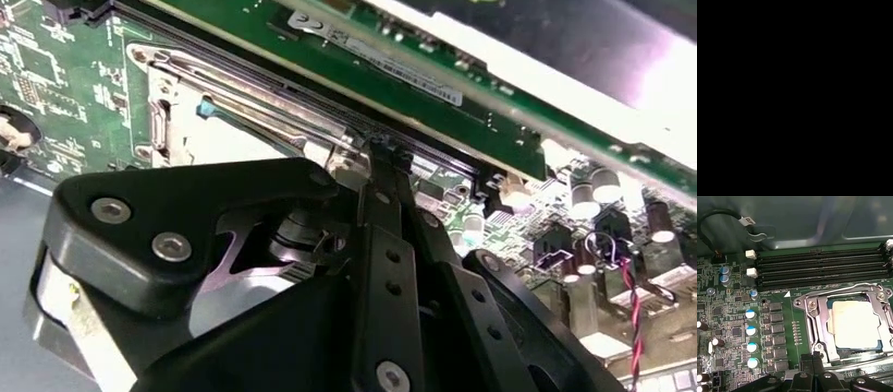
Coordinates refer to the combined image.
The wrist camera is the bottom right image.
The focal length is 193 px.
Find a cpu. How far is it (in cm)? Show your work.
Position in the image: (856, 323)
Endpoints: (827, 324), (879, 324)
Size in pixels = 879 - 827 = 52 px
True size: about 4.8 cm
Depth = focal length * true size / size in pixels = 193 * 4.8 / 52 = 17.8 cm
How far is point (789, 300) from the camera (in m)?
0.186
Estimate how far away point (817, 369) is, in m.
0.122
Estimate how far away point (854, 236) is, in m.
0.209
